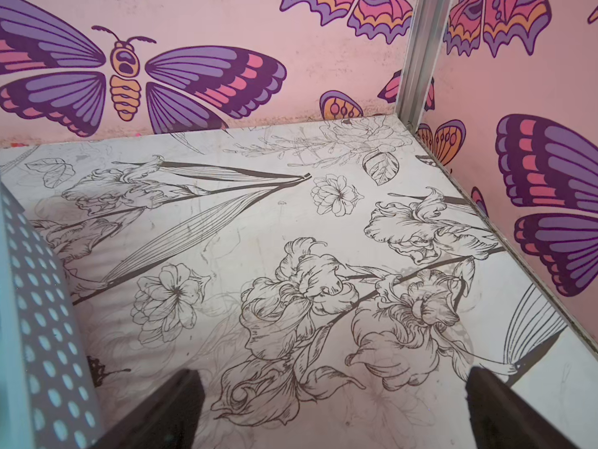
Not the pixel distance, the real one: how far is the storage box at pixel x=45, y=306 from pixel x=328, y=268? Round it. 18 cm
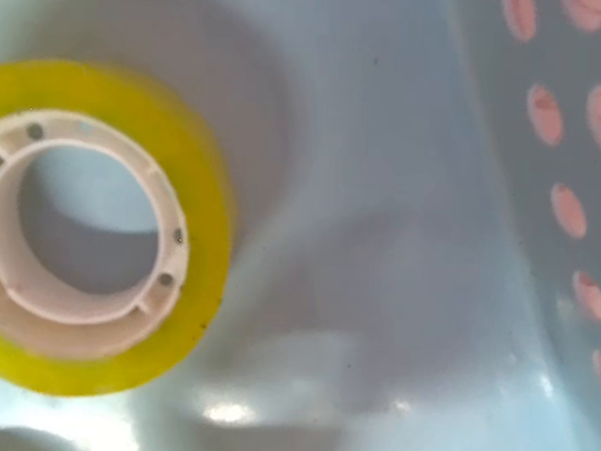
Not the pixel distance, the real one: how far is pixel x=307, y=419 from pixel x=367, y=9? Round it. 7 cm
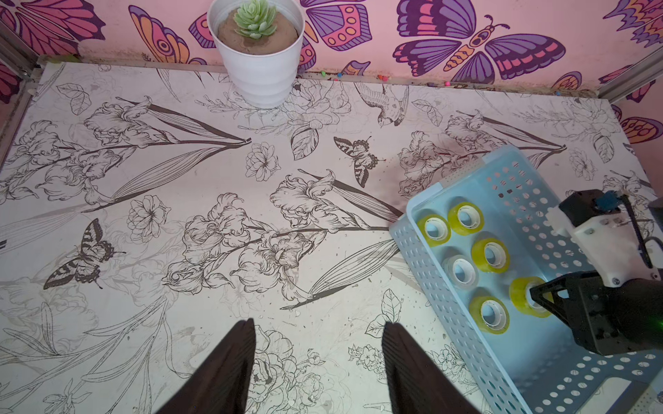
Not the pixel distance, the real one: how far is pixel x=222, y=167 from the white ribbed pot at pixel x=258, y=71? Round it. 14 cm
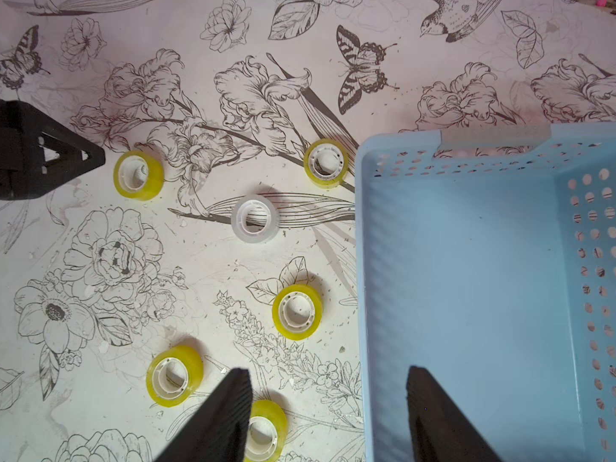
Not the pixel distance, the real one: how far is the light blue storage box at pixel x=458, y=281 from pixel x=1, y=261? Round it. 49 cm
